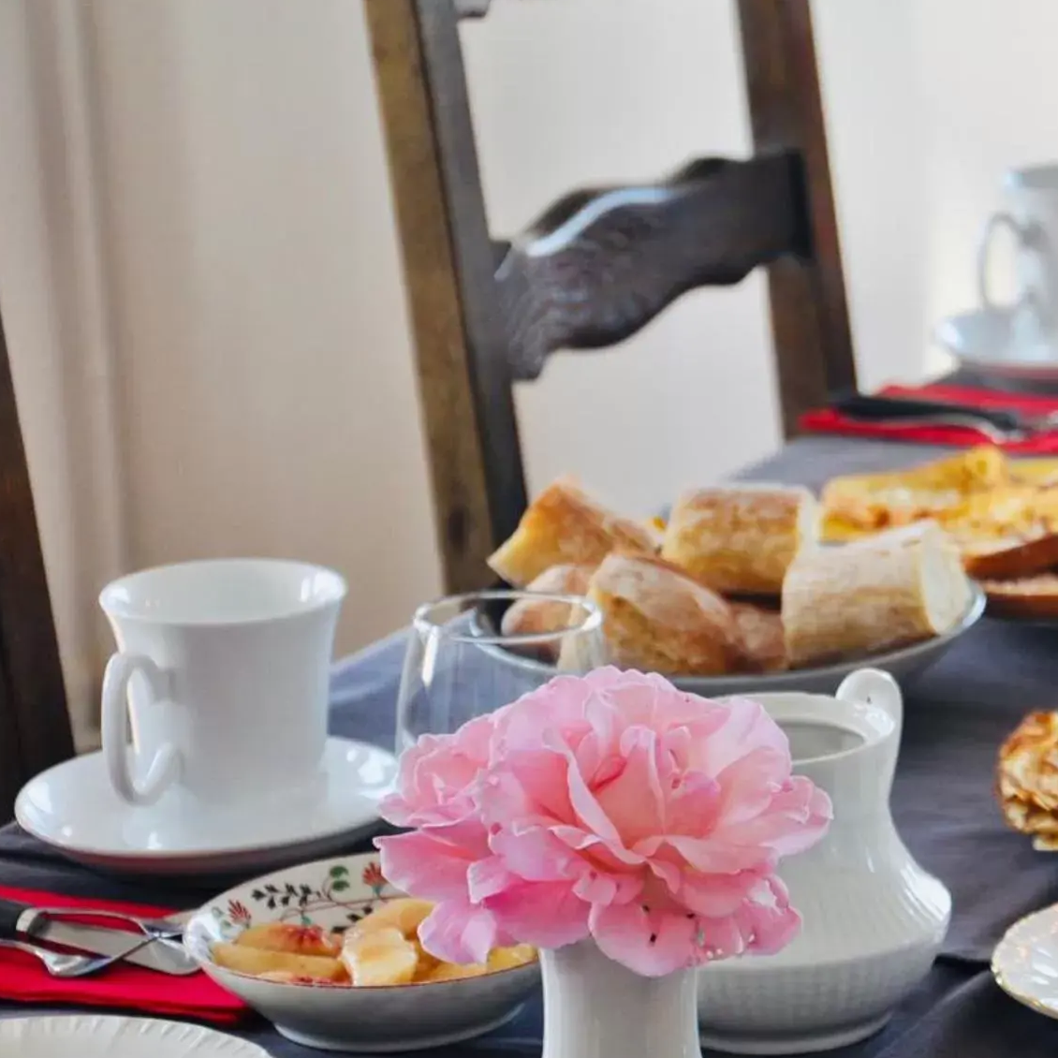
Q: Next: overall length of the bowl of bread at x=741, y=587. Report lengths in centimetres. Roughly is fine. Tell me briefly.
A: 21 centimetres, roughly.
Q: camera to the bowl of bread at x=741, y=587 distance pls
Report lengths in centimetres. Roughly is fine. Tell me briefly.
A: 165 centimetres from the camera.
